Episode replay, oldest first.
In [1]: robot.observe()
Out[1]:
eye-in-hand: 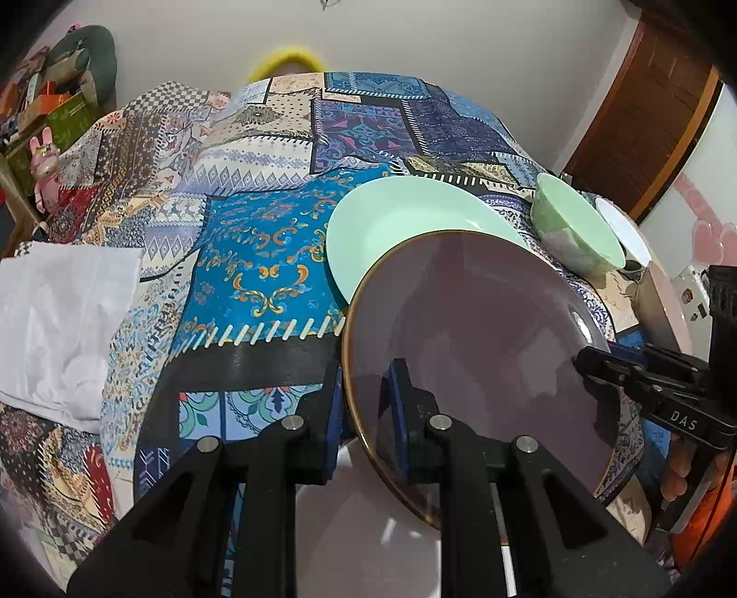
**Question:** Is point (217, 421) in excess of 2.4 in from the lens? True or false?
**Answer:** true

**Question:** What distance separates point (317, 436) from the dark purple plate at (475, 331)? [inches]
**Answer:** 4.5 in

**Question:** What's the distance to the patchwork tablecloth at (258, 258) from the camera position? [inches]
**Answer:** 7.3 in

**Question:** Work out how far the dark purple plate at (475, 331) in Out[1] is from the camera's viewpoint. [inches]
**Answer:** 6.1 in

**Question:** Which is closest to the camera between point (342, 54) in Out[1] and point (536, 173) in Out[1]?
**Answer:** point (536, 173) in Out[1]

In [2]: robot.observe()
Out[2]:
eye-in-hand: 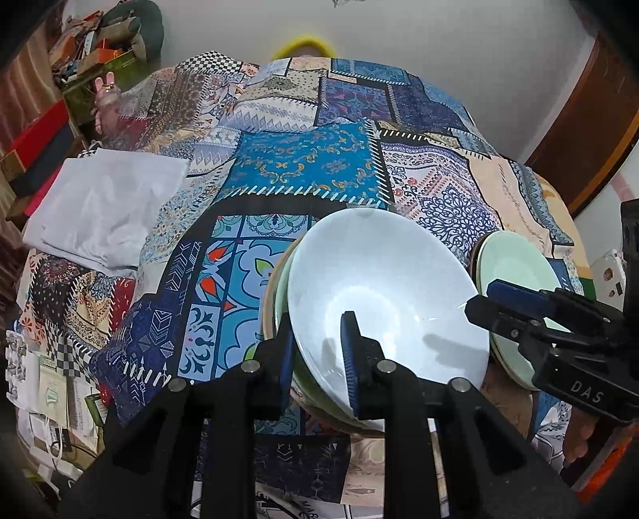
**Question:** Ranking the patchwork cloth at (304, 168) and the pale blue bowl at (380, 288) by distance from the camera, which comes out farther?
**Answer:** the patchwork cloth

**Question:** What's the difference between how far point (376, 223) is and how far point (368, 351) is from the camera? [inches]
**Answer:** 2.5 in

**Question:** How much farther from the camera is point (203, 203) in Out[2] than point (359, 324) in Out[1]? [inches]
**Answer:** 6.3 in

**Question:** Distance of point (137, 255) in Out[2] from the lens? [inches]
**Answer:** 13.6 in

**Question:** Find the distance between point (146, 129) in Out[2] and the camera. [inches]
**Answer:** 20.1 in

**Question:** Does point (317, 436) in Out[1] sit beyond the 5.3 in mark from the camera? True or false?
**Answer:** false

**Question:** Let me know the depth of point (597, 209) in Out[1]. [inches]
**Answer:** 11.8 in

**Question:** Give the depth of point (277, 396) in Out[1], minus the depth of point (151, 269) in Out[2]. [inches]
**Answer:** -2.7 in

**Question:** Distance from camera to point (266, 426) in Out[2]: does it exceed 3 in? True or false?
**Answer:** true

